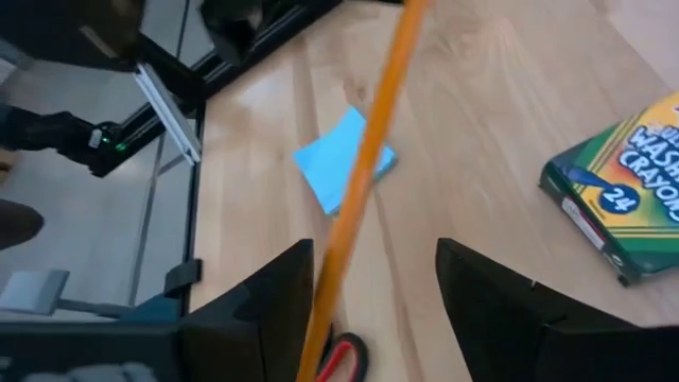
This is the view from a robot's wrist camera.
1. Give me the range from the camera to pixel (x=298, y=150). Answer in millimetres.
Approx. 349 millimetres
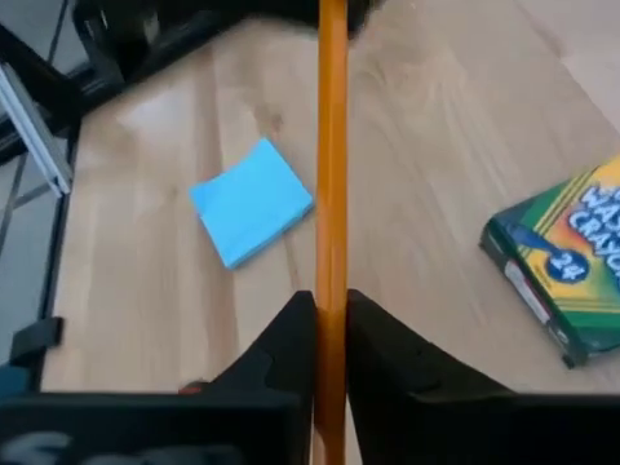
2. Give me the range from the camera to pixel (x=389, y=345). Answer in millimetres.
Approx. 75 millimetres
